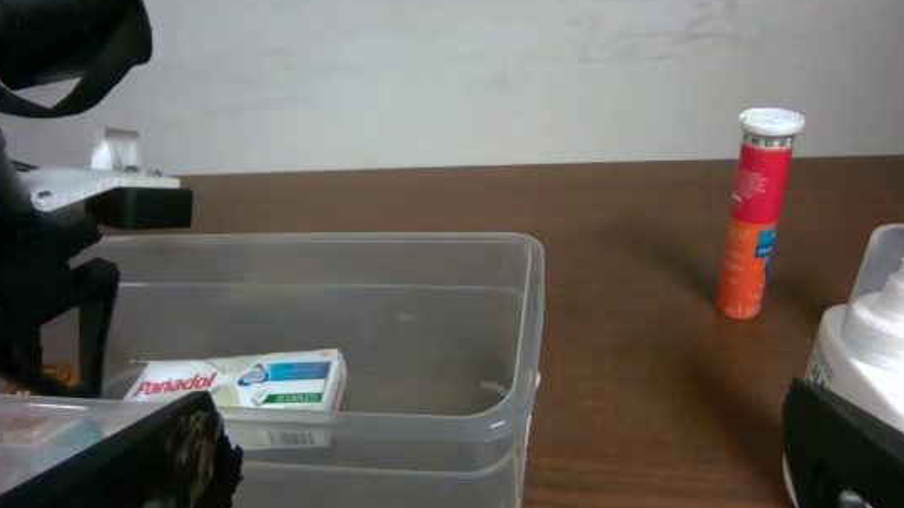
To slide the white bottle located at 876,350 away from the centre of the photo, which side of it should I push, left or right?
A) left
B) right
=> A
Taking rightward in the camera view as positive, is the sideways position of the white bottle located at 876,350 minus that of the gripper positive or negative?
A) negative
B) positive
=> B
